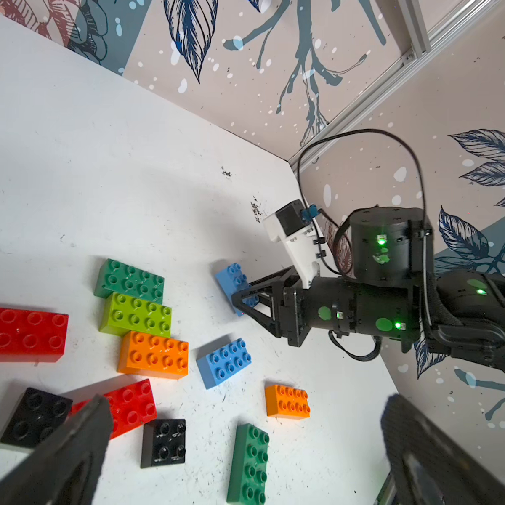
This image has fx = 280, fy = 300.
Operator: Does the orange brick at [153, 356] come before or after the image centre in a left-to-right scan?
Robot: before
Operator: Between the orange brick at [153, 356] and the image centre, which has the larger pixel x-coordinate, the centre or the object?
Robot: the centre
